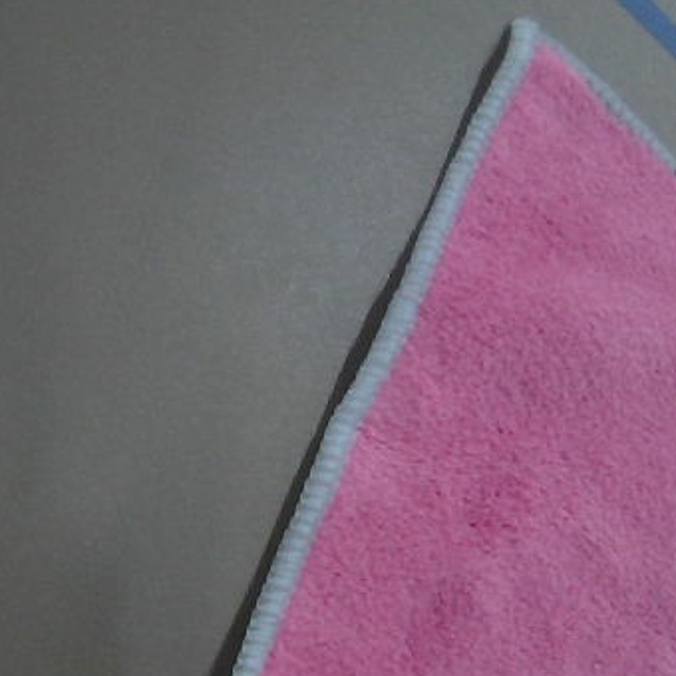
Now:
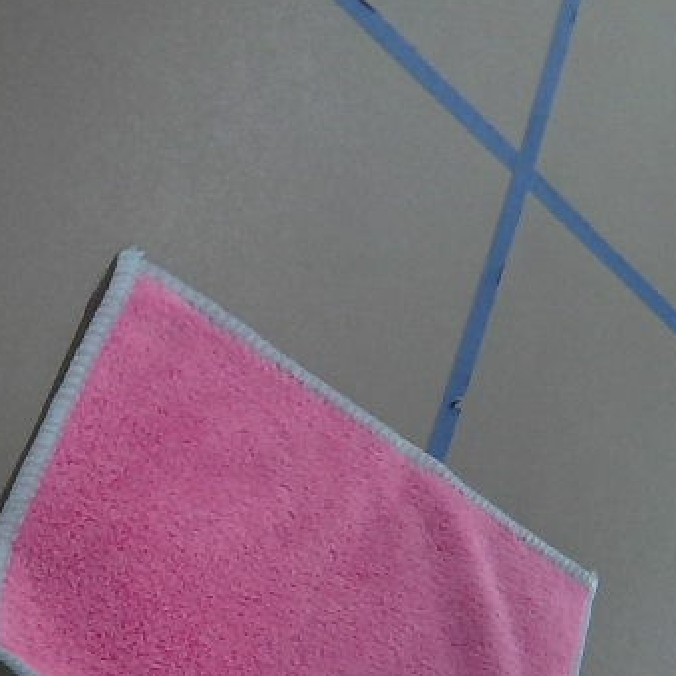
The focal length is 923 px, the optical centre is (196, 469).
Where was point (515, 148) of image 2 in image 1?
out of view
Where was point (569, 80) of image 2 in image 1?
out of view
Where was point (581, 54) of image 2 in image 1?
out of view
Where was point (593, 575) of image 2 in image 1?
out of view
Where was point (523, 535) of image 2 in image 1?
out of view
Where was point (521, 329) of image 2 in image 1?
out of view
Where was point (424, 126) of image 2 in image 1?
out of view
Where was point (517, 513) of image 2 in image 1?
out of view
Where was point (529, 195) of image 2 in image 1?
out of view
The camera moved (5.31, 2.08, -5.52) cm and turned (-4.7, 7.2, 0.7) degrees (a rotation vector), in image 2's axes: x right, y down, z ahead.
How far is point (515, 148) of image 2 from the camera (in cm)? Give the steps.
In image 1: out of view, so can't triangulate
Depth by eye ≈ 37.2 cm
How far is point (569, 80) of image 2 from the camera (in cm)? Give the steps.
In image 1: out of view, so can't triangulate
Depth by eye ≈ 39.3 cm
